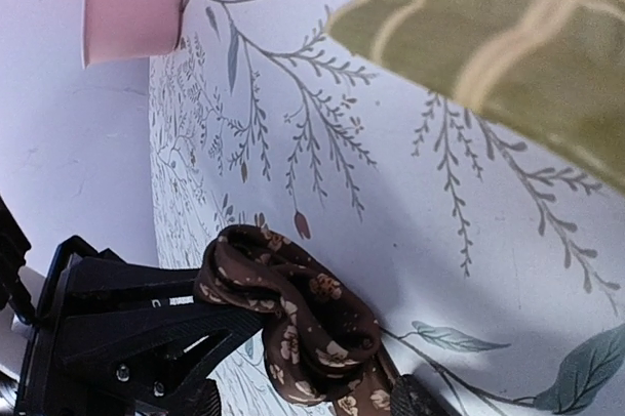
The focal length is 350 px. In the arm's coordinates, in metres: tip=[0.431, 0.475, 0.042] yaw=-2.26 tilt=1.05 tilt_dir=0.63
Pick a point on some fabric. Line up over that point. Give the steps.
Fabric: pixel (321, 333)
Spot straight below the gripper: (305, 391)
Error right in the picture: about 0.000 m
Error up in the picture: about 0.018 m
Picture right, in the arm's axes = (cos(yaw), sin(yaw)) = (cos(-2.26), sin(-2.26)) = (-0.636, -0.772)
Picture up, in the arm's axes = (-sin(yaw), cos(yaw)) = (0.772, -0.636)
Move = error right * picture right + error up * picture up = 0.000 * (-0.636, -0.772) + 0.018 * (0.772, -0.636) = (0.014, -0.011) m
Goal = tip + move = (0.431, 0.475) + (0.014, -0.011) = (0.445, 0.464) m
Length of the move = sqrt(0.014^2 + (-0.011)^2) = 0.018 m
Already lined up (within 0.02 m)? 0.018 < 0.02, so yes
